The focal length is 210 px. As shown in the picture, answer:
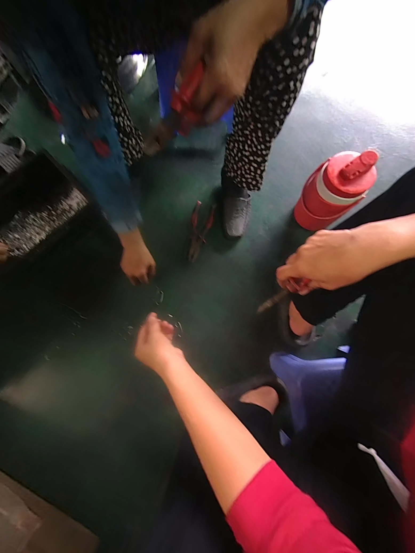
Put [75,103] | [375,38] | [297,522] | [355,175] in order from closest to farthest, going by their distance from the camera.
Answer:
[297,522], [75,103], [355,175], [375,38]

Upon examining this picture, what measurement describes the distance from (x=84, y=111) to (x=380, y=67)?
3.555ft

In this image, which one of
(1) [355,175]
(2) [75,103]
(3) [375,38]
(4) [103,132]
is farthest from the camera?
(3) [375,38]

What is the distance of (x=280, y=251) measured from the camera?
65.7cm

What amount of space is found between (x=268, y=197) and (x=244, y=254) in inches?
8.14

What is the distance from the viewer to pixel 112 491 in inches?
22.08

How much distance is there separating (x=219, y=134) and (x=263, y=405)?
848 millimetres

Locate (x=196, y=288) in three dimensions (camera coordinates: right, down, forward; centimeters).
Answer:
(-3.2, 3.5, 64.0)

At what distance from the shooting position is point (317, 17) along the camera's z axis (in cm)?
28.9

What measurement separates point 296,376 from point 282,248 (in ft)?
1.190

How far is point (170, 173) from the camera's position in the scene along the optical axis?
0.701m

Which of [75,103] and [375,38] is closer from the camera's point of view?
[75,103]

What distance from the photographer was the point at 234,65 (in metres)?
0.250

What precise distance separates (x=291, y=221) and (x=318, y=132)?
343mm

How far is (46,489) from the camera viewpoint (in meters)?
0.565

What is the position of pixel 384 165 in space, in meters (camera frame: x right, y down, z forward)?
(0.588, -0.366, 0.707)

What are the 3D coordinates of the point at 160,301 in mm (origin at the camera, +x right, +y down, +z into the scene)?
(-139, 75, 633)

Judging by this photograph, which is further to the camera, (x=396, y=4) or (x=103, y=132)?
(x=396, y=4)

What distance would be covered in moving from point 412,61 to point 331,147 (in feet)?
1.639

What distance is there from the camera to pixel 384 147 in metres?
0.704

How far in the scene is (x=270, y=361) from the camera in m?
0.580

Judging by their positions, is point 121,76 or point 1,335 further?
point 121,76

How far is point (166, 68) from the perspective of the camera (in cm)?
53.9
